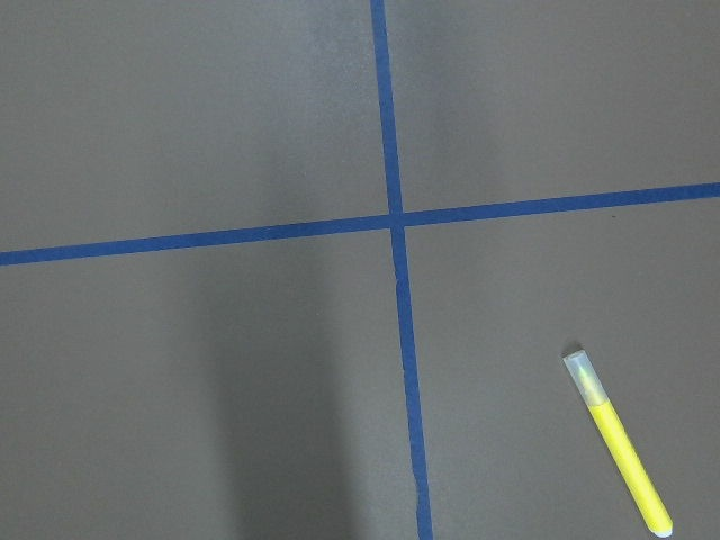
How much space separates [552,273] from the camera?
0.367 meters

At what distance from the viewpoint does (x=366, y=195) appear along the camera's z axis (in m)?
0.377

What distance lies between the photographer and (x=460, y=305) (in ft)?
1.215

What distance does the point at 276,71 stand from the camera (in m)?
0.384

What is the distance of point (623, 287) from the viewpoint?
14.32 inches

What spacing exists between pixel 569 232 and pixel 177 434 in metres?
0.319

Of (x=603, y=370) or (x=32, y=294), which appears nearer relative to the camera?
(x=603, y=370)

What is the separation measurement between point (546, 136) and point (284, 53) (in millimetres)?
200

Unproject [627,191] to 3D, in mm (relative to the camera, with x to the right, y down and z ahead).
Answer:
(188, -54, 365)

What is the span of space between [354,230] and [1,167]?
275mm

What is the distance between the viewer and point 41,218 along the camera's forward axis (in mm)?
392

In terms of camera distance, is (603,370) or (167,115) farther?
(167,115)

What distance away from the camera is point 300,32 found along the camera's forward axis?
1.259ft

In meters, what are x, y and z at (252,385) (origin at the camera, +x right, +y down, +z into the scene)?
(-0.078, 0.085, 0.378)

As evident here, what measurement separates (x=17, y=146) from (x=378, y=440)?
1.149ft

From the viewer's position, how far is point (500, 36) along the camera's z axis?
37.4cm

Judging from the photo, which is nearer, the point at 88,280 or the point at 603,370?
the point at 603,370

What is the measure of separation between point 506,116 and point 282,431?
0.914ft

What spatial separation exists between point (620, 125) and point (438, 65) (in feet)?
0.446

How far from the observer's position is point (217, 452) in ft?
1.240

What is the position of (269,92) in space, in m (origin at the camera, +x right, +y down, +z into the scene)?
(-0.067, -0.130, 0.384)
